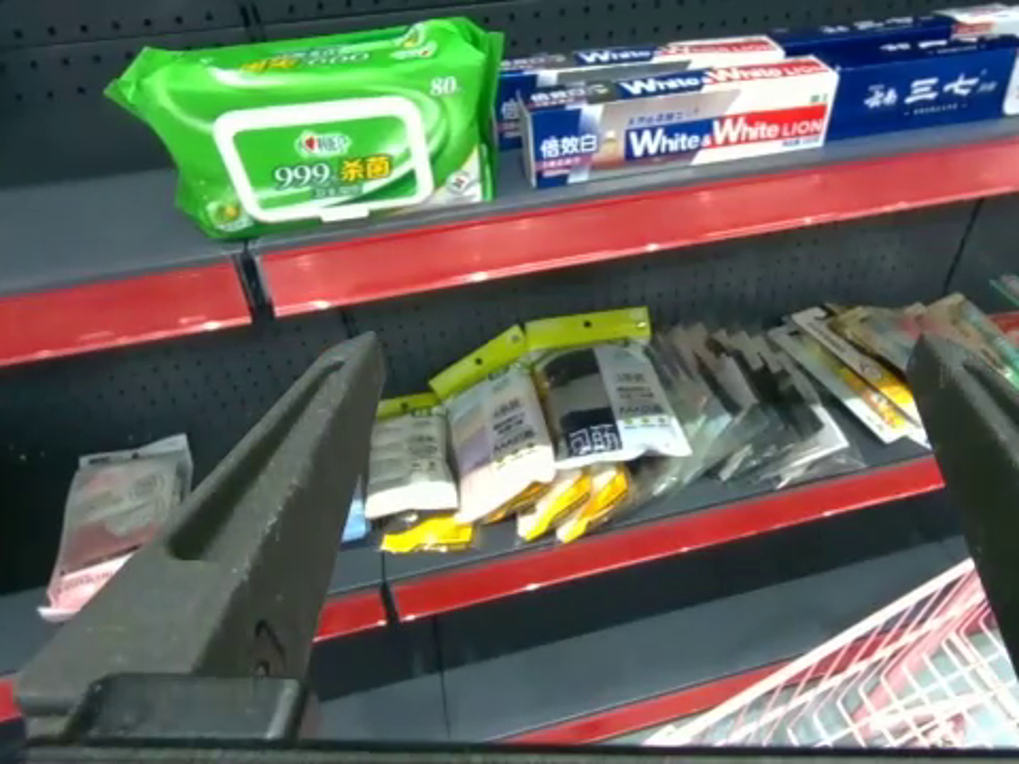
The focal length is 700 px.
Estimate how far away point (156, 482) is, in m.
0.77
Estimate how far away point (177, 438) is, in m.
0.84
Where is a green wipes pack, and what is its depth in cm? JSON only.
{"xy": [315, 117], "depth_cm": 39.6}
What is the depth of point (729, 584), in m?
1.09
